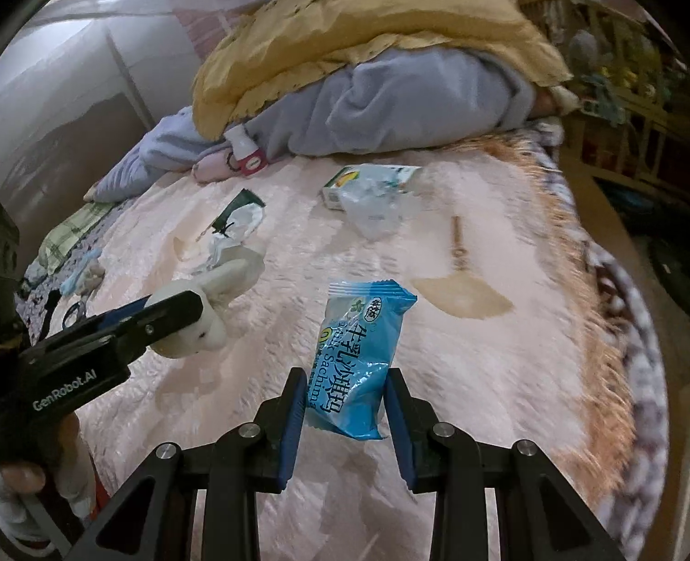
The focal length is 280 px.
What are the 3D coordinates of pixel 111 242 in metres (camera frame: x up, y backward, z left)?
(0.122, -0.571, 0.632)

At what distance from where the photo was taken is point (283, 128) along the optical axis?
0.402 meters

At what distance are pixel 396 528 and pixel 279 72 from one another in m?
0.559

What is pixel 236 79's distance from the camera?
0.384 m

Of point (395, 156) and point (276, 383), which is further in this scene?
point (395, 156)

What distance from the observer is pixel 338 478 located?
0.121 metres

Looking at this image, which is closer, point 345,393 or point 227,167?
point 345,393

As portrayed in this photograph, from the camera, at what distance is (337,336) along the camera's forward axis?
0.382 feet

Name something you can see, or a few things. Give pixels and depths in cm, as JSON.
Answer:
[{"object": "blue snack wrapper", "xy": [358, 356], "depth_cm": 11.1}]

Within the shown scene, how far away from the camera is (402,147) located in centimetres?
32.5

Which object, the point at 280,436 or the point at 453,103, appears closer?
the point at 280,436

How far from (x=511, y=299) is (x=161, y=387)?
0.988ft

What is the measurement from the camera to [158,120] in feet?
5.004

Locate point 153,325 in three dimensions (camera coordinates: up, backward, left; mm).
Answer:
(-21, -116, 95)

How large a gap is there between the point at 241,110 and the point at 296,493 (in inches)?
22.41

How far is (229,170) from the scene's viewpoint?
50.7 centimetres

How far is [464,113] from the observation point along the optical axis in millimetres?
264

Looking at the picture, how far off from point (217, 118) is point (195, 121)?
64mm
